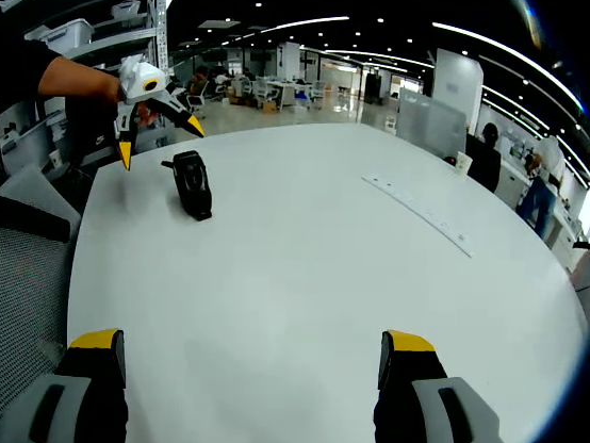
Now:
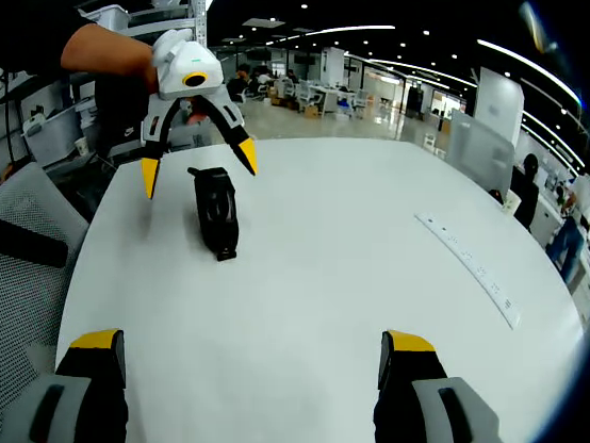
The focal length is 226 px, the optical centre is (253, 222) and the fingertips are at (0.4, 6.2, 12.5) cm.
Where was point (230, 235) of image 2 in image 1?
[205, 200]
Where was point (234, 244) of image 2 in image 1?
[209, 206]
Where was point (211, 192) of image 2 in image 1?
[188, 164]
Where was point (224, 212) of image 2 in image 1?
[199, 182]
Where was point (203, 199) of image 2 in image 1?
[182, 171]
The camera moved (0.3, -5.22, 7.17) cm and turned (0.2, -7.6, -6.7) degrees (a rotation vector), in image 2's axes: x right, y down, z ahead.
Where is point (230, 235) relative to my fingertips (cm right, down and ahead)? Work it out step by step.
Match in image 1: (205, 200)
Lens distortion: small
With the camera's turn undone = (205, 200) rotated by (-0.2, 7.6, 6.7) degrees = (238, 198)
Disparity in y = 198 − 235 = -37 px
Pixels from centre = 198 − 222 = -24 px
Depth = (focal length × move down − pixels from centre × move ahead) / disparity = (226 × (-5.22) − (-24) × 7.17) / (-37) = (-1179.72 − (-172.08)) / (-37) = -1007.64 / (-37) = 27.2 cm
Right of the camera = (x − centre x) × depth / focal length = (230 − 253) × 27.2 / 226 = -2.8 cm
Down from the camera = (y − centre y) × depth / focal length = (235 − 222) × 27.2 / 226 = 1.6 cm
From the fingertips = (right, down, depth) − fingertips = (-2.8, 1.6, 27.2) − (0.4, 6.2, 12.5) = (-3.2, -4.6, 14.7) cm
Would closing now pinch that exact spot? no
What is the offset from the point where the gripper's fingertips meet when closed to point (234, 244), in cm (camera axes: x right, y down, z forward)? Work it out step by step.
Match in image 1: (209, 206)
Lens distortion: small
With the camera's turn undone = (209, 206) rotated by (-0.2, 7.6, 6.7) degrees = (242, 204)
Disparity in y = 204 − 244 = -40 px
Pixels from centre = 204 − 222 = -18 px
Depth = (focal length × move down − pixels from centre × move ahead) / disparity = (226 × (-5.22) − (-18) × 7.17) / (-40) = (-1179.72 − (-129.06)) / (-40) = -1050.66 / (-40) = 26.3 cm
Right of the camera = (x − centre x) × depth / focal length = (234 − 253) × 26.3 / 226 = -2.2 cm
Down from the camera = (y − centre y) × depth / focal length = (244 − 222) × 26.3 / 226 = 2.6 cm
From the fingertips = (right, down, depth) − fingertips = (-2.2, 2.6, 26.3) − (0.4, 6.2, 12.5) = (-2.6, -3.6, 13.8) cm
Would closing now pinch that exact spot? no
